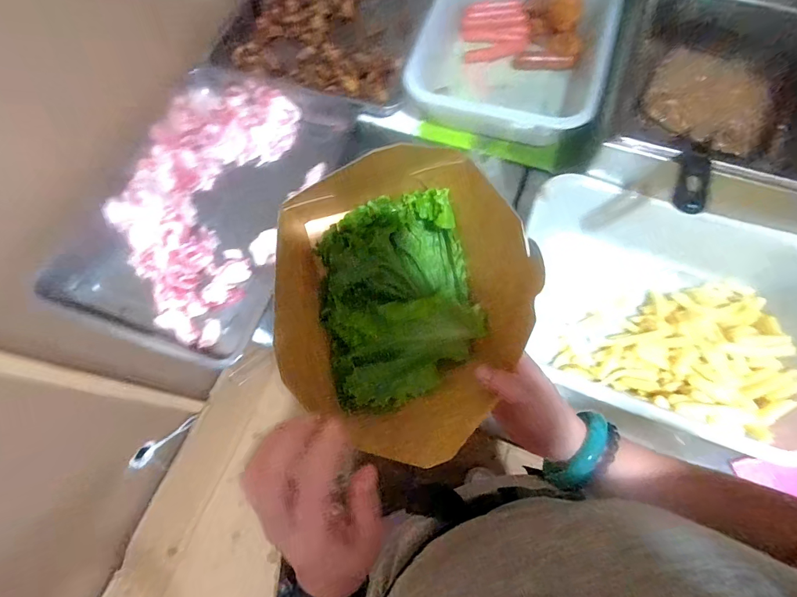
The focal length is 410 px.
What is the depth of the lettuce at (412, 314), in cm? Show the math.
Opposite edges: (378, 196), (420, 397)
Real size ≈ 17.3 cm
Size in pixels = √((420 - 378)² + (397 - 196)²) = 205 px
Distance = focal length × real size / size in pixels = 410 × 17.3 / 205 = 34.6 cm
